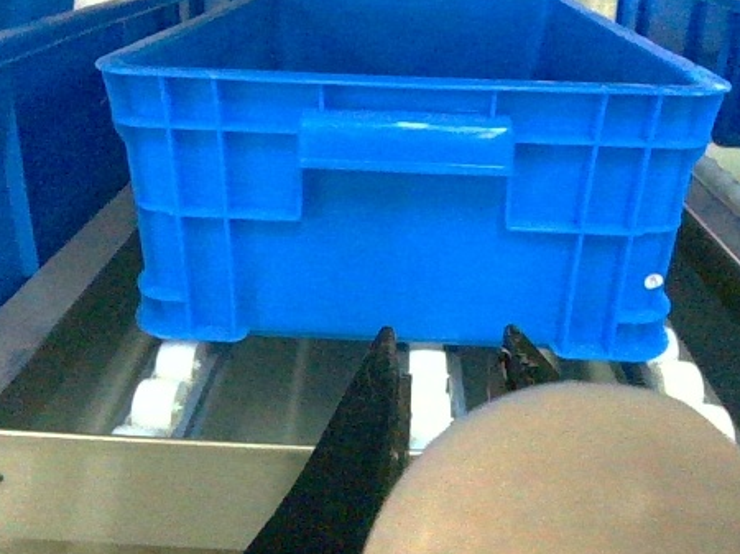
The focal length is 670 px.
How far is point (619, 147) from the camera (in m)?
0.325
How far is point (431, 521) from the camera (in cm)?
6.3
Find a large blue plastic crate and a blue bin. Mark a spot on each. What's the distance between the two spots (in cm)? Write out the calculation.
Large blue plastic crate: at (443, 166), depth ≈ 30.9 cm
Blue bin: at (712, 15), depth ≈ 73.1 cm
Difference across the image ≈ 37.6 cm
Depth difference = 73.1 − 30.9 = 42.2 cm
Straight-line distance = √(difference across the image² + depth difference²) = √(37.6² + 42.2²) = 56.5 cm
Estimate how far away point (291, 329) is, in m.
0.381
